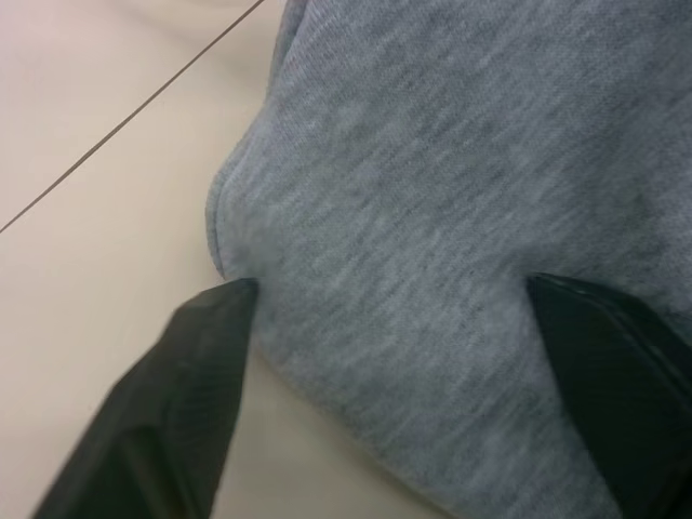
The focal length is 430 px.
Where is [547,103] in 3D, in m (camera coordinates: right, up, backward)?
(0.042, 0.033, -0.088)

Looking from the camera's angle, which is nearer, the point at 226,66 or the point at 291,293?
the point at 291,293

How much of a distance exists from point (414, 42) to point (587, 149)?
0.138 feet

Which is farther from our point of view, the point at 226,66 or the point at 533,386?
the point at 226,66

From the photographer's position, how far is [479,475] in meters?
0.089

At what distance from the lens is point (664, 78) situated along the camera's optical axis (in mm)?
81

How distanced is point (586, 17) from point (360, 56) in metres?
0.045

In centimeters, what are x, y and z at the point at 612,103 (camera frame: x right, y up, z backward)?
(5.4, 3.2, -8.5)

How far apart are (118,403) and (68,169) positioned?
0.506 feet

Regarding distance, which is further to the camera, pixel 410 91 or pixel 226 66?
pixel 226 66

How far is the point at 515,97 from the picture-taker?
8.9cm

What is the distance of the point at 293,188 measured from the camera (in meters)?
0.097

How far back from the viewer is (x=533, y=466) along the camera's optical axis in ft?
0.286

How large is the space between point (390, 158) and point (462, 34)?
0.095 feet

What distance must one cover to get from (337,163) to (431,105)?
24 millimetres

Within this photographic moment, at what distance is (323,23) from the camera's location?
0.091 metres

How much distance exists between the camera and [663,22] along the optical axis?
0.081 metres

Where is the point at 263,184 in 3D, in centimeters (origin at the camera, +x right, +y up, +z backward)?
(-1.9, 1.8, -9.8)

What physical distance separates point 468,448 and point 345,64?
0.281 feet

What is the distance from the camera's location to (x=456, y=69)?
90 millimetres

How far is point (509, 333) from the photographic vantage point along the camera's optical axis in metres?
0.093
